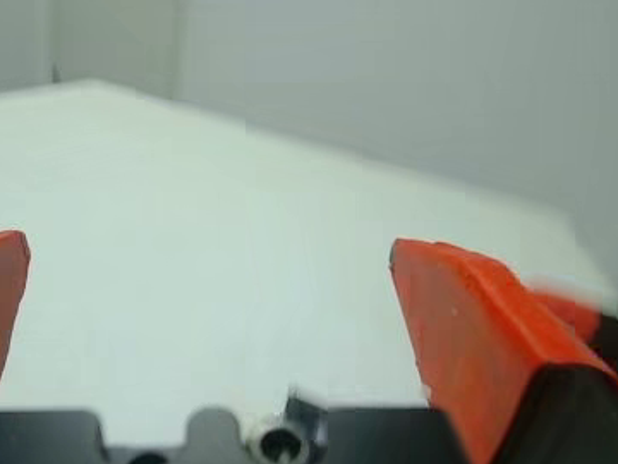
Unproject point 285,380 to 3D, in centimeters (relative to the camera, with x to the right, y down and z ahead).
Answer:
(-1.3, 9.0, 31.0)

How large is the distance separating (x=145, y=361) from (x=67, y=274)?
11.0 centimetres

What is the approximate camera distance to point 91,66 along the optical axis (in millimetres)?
1822

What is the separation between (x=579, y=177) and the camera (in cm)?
148.3

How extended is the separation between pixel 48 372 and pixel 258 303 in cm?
17.7

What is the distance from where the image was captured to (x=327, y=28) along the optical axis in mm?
1571

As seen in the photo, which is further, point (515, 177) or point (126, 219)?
point (515, 177)

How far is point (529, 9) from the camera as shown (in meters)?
1.425

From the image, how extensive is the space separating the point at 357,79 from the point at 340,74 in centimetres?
5.2

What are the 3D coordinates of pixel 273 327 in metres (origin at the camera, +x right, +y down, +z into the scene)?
(-0.024, 0.068, 0.365)

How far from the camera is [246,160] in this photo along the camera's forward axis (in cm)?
82.4

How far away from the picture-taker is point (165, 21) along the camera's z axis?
1.704 meters

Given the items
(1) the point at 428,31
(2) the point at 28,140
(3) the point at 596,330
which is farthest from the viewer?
(1) the point at 428,31

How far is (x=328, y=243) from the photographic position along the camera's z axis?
0.569m

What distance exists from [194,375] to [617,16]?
4.736 ft

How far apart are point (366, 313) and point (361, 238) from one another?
196mm

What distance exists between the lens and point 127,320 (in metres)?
0.317

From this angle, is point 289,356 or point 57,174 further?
point 57,174

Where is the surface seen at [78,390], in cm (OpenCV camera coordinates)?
(-11.7, 8.1, 24.2)

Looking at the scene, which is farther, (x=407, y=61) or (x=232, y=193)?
(x=407, y=61)

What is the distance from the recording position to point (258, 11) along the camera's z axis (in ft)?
5.274

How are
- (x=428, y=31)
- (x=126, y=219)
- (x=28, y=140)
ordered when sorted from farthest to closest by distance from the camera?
1. (x=428, y=31)
2. (x=28, y=140)
3. (x=126, y=219)

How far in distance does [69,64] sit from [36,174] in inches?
61.07
